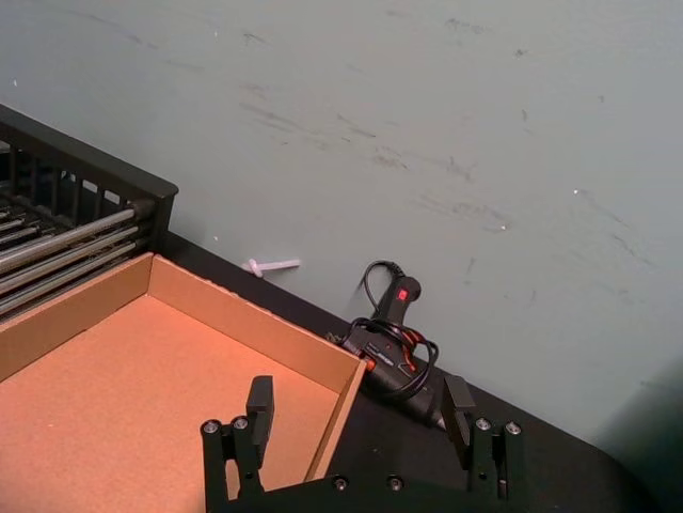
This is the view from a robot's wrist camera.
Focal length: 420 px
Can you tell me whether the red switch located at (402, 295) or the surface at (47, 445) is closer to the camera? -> surface at (47, 445)
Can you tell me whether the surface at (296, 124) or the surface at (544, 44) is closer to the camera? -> surface at (544, 44)
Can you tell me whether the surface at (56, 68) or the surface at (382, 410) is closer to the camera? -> surface at (382, 410)
